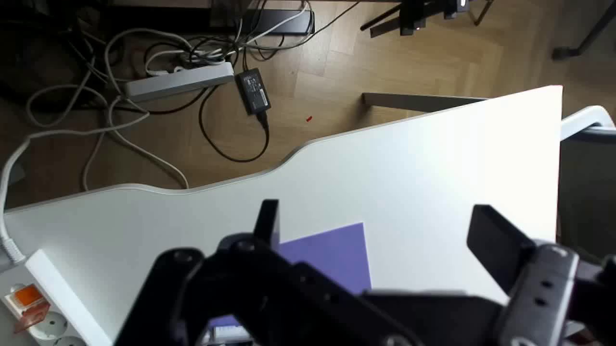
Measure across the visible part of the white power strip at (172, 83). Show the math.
Actual size ≈ 29.3 cm
Edges: (126, 93), (233, 70)
Apparent size = sqrt((233 - 126)^2 + (93 - 70)^2) = 109 px
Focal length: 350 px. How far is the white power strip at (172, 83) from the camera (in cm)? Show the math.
Distance = focal length * actual size / apparent size = 350 * 29.3 / 109 = 94.1 cm
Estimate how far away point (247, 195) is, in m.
0.503
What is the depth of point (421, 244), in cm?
61.5
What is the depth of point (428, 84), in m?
1.378
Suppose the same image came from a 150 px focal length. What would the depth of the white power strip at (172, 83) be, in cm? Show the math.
Distance = focal length * actual size / apparent size = 150 * 29.3 / 109 = 40.3 cm
